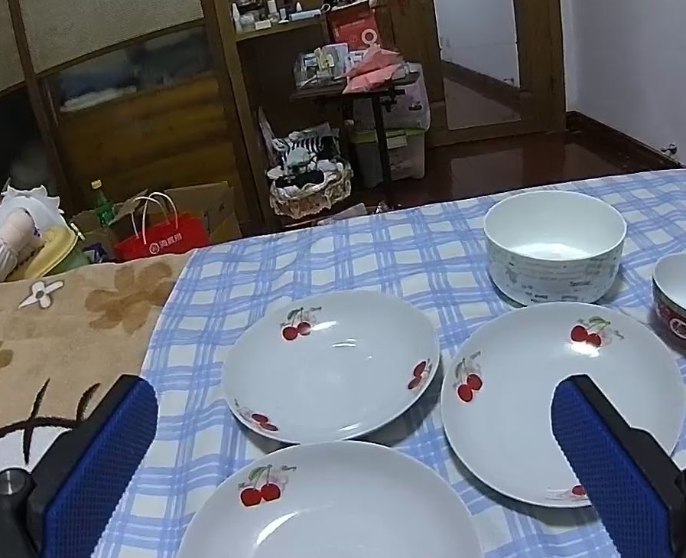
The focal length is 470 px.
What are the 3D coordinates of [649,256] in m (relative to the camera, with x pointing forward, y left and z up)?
(0.439, -0.336, 0.020)

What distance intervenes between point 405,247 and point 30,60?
58.11 inches

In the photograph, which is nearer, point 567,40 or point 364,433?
point 364,433

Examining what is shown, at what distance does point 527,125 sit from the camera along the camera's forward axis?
2.152m

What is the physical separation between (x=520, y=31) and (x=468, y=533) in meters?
2.242

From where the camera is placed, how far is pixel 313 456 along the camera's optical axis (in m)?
0.312

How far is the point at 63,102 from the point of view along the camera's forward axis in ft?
4.540

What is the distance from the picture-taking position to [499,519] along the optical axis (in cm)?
26.3

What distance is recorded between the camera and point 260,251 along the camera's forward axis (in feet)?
2.068

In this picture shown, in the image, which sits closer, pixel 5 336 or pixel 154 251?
pixel 5 336

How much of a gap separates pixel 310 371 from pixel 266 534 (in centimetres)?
16.2

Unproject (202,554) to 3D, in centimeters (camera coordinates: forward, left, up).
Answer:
(25.9, 9.1, -18.0)

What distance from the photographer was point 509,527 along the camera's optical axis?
0.842 ft

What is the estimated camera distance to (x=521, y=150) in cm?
204.5

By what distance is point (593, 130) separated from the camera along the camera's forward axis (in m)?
1.965

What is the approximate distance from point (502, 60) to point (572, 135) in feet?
1.744

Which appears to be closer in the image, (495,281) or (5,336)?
(495,281)
